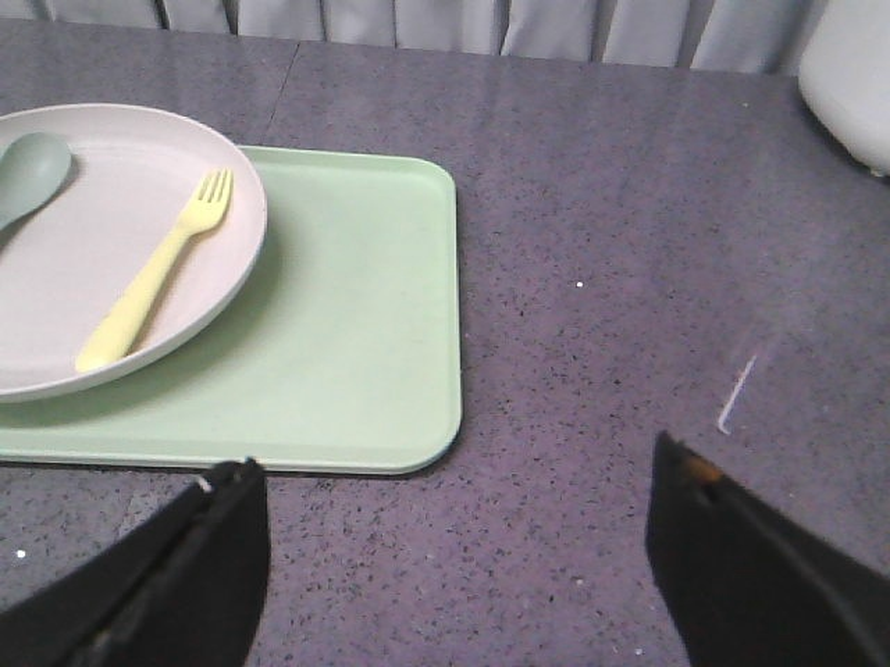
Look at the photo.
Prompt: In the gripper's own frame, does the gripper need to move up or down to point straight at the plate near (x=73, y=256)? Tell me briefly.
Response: You'd move down.

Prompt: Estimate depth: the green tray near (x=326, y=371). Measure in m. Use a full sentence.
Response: Along the camera's viewing axis, the green tray near (x=326, y=371) is 0.361 metres out.

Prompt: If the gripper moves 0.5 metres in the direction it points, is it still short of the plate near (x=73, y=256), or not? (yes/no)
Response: No

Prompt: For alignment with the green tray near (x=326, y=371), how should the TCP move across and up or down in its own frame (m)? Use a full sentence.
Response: It's 0.065 metres left and 0.083 metres down in the gripper's frame.

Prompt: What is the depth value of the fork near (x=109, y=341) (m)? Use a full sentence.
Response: Seen from the camera, the fork near (x=109, y=341) lies at a depth of 0.362 metres.

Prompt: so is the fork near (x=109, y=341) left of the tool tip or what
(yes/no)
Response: Yes

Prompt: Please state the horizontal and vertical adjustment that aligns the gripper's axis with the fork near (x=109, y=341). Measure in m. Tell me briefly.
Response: Move 0.179 metres left and 0.068 metres down.

